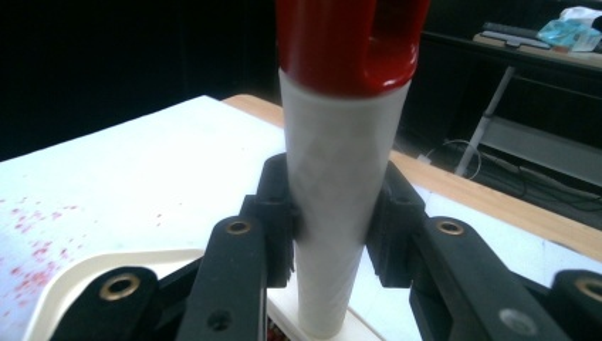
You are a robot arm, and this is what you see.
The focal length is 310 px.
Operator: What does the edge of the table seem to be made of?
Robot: It seems to be made of light-coloured wood.
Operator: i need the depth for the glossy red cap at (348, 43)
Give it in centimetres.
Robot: ~4.8 cm
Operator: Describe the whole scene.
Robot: A black two-fingered gripper holds an upright object with a pale lower part and a shiny red top over a white table with a wooden edge. A cream-coloured tray sits beneath it, and small reddish specks are scattered on the table to the left. The background is mostly dark, with a shelf and some cables on the right.
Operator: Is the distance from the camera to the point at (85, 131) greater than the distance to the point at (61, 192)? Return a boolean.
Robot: true
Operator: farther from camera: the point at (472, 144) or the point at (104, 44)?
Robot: the point at (472, 144)
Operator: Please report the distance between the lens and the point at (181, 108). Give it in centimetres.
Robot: ~48.2 cm
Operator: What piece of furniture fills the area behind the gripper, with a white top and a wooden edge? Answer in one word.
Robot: Table
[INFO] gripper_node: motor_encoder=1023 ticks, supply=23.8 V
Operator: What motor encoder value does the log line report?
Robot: 1023 ticks
